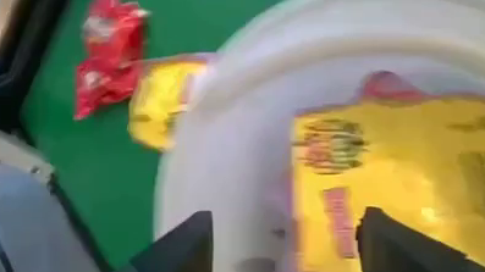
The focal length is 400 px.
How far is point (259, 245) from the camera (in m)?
0.190
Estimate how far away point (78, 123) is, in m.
0.391
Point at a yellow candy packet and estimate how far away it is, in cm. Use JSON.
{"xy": [160, 99], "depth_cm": 31.3}
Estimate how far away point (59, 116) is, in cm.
41.2
